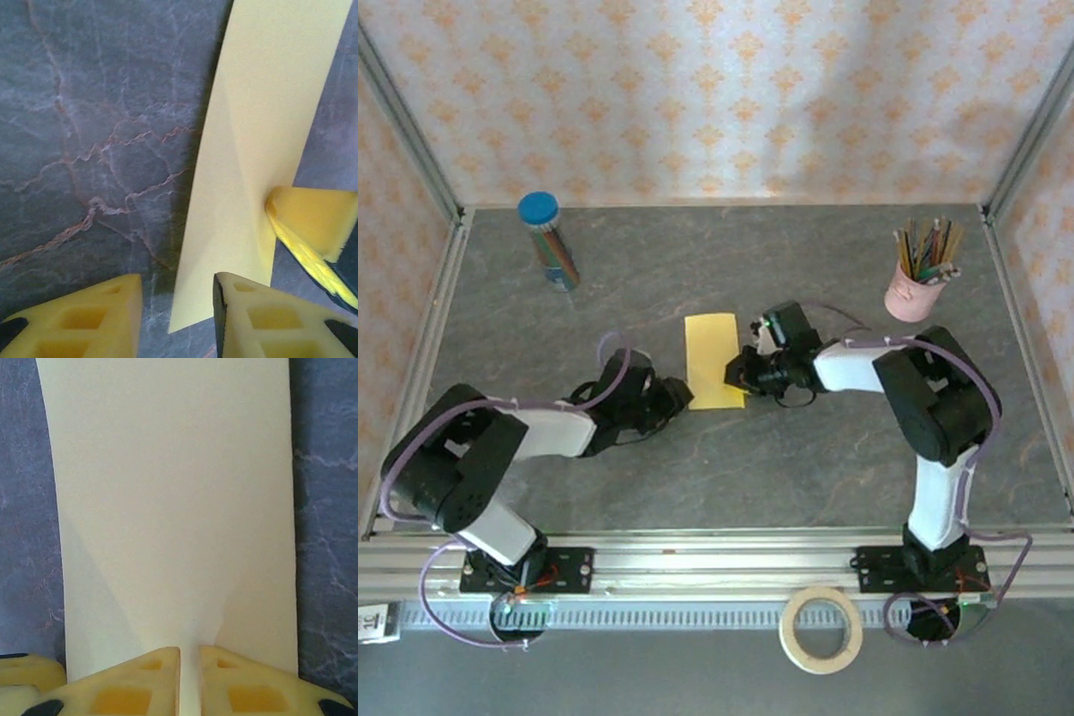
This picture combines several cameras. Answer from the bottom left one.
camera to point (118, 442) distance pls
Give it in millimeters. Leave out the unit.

104

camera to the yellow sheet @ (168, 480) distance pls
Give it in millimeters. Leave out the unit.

91

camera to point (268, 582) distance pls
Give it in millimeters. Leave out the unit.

74

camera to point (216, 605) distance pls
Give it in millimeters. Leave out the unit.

87

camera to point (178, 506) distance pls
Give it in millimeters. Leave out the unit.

90

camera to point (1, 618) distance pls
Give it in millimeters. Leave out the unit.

238

